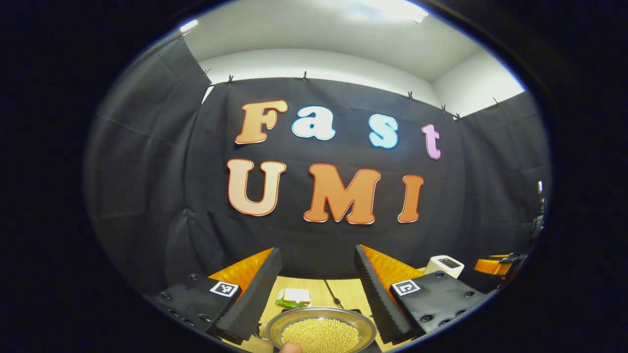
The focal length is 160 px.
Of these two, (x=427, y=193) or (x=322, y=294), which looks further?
(x=427, y=193)

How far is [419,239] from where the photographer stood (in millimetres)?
713

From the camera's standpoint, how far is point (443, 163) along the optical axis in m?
0.768

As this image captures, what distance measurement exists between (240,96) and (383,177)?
1011mm

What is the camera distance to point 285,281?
0.615 metres

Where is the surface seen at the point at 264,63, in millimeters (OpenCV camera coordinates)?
(-468, -1222, 1055)

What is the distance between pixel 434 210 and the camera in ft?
2.387

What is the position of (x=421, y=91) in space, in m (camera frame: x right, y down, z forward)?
(1.116, -1.013, 1.096)

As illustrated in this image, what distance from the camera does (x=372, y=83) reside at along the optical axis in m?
1.076

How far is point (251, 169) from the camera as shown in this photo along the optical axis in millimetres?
729

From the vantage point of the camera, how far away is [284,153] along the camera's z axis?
0.745 m

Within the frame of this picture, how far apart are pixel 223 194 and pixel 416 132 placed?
1.199 metres

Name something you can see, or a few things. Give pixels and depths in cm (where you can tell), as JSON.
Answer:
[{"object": "white appliance", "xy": [444, 265]}, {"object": "pot", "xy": [321, 331]}, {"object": "desk", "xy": [344, 291], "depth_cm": 53.8}]

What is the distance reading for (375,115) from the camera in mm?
806

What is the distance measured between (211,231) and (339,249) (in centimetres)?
69.9

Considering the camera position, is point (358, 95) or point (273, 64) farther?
point (273, 64)

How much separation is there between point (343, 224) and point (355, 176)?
26.8 centimetres
